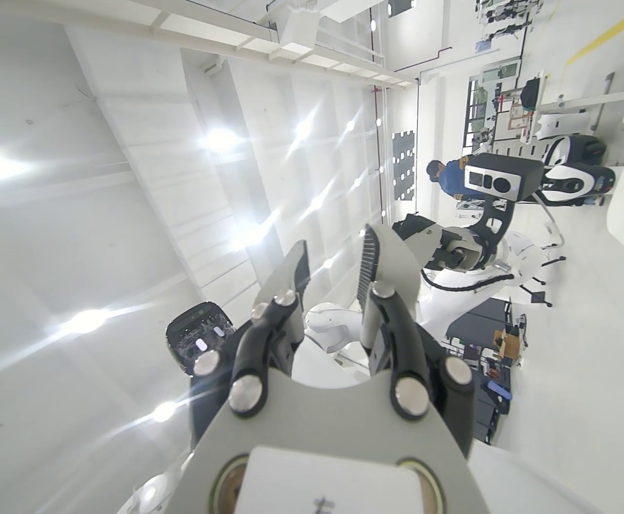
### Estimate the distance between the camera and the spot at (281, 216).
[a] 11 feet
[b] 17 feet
[b] 17 feet

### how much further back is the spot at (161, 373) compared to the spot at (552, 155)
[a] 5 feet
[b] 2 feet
[a] 5 feet

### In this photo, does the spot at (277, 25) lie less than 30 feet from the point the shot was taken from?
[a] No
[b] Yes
[b] Yes

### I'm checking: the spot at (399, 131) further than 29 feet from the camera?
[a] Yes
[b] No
[b] No

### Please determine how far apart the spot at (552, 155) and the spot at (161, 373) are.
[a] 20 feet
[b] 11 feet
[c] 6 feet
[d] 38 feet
[a] 20 feet

